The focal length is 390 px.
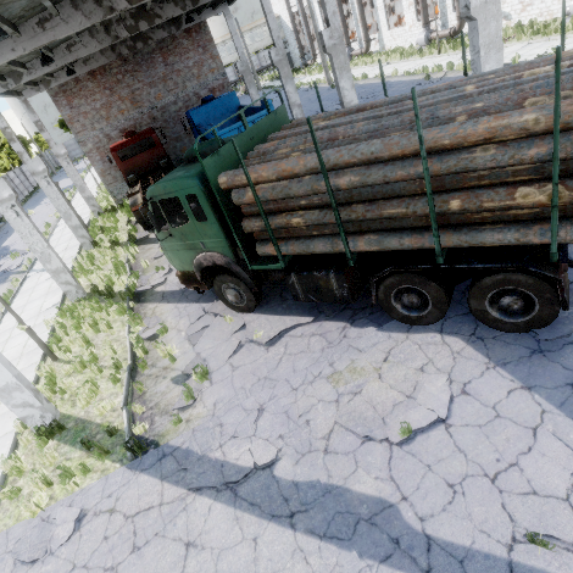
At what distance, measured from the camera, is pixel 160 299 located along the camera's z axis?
40.6 feet

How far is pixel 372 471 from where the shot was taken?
18.3 ft

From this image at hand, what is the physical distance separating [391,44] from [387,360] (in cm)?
4238

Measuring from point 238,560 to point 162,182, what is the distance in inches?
280

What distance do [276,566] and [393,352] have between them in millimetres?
3923

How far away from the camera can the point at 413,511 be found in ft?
16.3

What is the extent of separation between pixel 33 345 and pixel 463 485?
13.4 metres

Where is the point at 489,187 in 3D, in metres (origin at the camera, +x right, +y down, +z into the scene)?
(2.69, -1.32, 5.40)

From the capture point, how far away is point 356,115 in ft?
24.6

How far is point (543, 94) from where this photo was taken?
517 cm

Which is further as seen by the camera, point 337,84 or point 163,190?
point 337,84

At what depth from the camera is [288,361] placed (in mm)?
8002

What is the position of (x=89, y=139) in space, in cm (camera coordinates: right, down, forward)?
(-1266, -937, 2454)

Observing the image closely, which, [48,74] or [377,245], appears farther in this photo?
[48,74]

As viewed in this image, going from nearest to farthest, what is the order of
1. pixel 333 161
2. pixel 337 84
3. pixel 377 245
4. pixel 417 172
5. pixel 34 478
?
pixel 417 172, pixel 333 161, pixel 377 245, pixel 34 478, pixel 337 84

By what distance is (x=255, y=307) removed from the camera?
9656 mm

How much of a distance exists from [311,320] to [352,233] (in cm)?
259

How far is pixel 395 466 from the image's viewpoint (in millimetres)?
5515

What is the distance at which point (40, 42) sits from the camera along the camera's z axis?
1145 cm

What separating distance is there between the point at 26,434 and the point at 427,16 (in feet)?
129

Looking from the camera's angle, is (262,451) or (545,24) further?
(545,24)

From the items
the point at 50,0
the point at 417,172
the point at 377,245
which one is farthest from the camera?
the point at 50,0

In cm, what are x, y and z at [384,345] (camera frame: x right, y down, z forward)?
(184, 113, 749)
